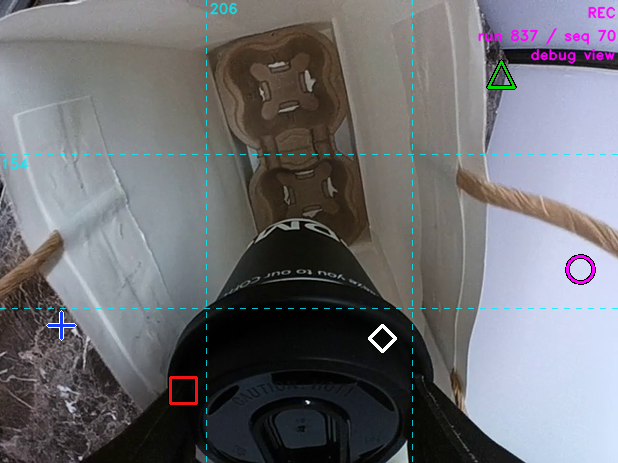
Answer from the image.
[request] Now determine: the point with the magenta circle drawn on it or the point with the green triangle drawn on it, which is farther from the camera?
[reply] point with the green triangle drawn on it
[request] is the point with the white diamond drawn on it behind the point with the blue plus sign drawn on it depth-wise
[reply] no
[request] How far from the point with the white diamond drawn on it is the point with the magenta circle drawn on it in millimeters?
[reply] 614
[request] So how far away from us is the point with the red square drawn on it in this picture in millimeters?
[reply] 83
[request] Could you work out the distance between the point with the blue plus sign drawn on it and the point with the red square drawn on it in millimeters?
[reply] 268
